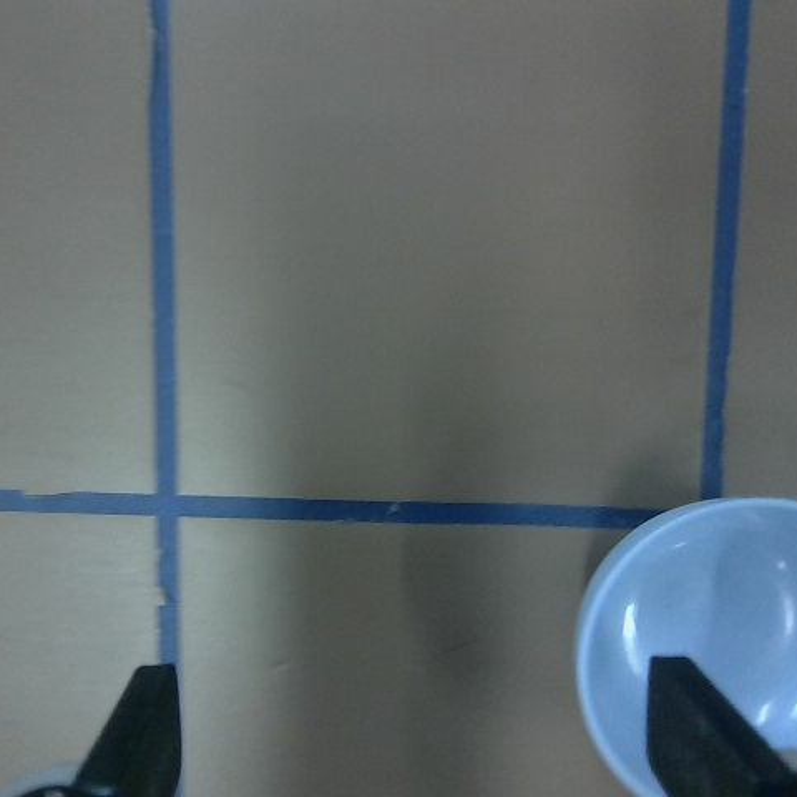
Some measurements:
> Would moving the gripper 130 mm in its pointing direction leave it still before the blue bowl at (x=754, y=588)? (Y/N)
Y.
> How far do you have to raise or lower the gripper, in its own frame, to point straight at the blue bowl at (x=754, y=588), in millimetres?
43 mm down.
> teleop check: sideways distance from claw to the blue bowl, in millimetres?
162 mm right.
